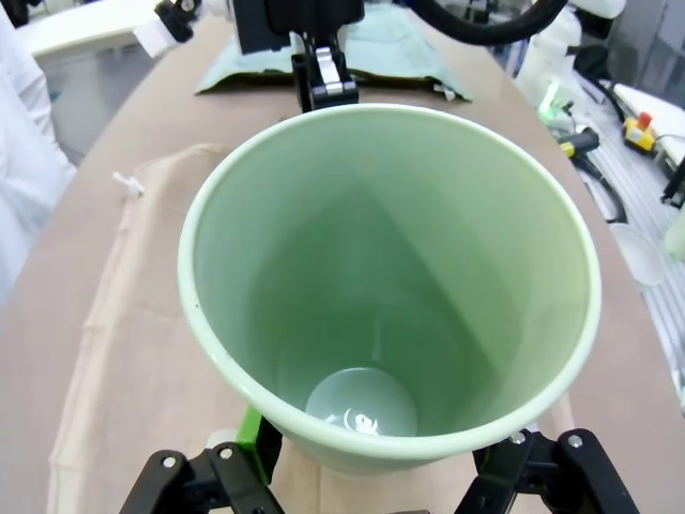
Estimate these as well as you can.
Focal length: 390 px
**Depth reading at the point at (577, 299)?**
Approx. 8 centimetres

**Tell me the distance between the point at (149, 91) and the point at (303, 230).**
Approx. 51 centimetres

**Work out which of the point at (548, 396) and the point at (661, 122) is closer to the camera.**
The point at (548, 396)

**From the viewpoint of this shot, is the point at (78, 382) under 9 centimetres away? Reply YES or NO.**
NO

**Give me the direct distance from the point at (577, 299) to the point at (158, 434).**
Approx. 23 centimetres

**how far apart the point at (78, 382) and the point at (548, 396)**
Approx. 28 centimetres

